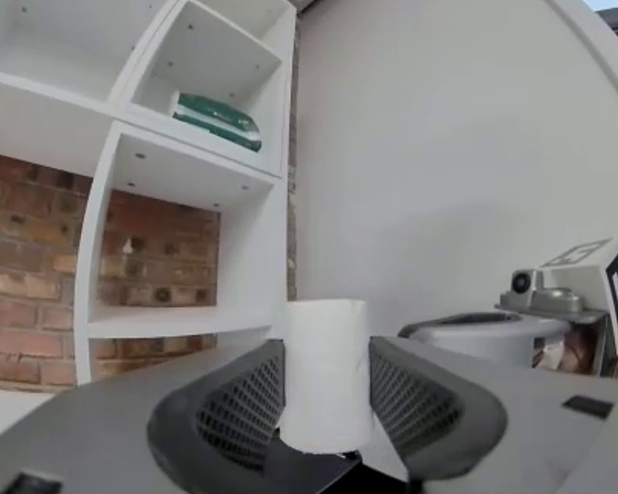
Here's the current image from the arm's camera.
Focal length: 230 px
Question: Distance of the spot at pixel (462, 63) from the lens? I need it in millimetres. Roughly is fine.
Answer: 470

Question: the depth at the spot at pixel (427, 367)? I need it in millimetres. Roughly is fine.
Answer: 76

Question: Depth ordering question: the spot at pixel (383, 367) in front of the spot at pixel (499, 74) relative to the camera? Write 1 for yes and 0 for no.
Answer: 1

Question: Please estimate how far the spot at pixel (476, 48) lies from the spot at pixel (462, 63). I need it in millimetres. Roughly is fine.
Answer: 74

